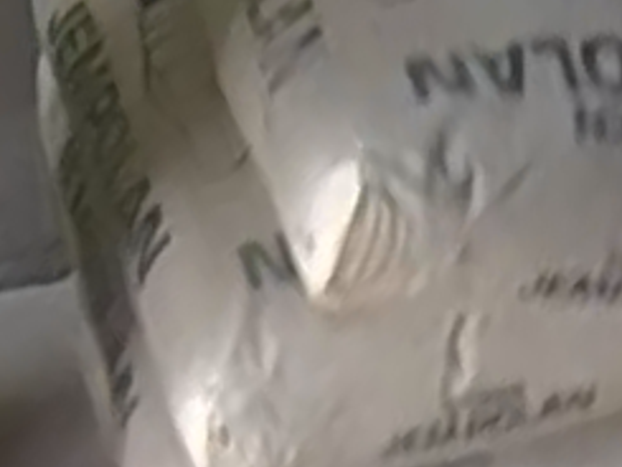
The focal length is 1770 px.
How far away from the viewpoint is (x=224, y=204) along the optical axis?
1.192 metres

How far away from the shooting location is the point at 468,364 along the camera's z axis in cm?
113.2

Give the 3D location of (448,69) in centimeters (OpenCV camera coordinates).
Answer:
(7.9, -9.5, 104.4)

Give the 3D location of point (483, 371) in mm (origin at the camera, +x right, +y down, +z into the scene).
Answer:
(105, 85, 1137)

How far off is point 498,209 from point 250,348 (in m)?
0.185

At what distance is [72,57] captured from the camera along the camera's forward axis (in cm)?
138.9

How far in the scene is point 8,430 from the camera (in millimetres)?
1730

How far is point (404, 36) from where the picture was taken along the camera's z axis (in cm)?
105.6

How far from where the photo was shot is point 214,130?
48.34 inches

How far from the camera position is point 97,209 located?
138.0 centimetres

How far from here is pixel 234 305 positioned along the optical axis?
1127 mm

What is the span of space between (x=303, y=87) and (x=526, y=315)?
198 mm

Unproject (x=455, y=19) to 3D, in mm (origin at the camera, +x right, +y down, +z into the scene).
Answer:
(85, -128, 1070)

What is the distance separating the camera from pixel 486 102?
3.399ft
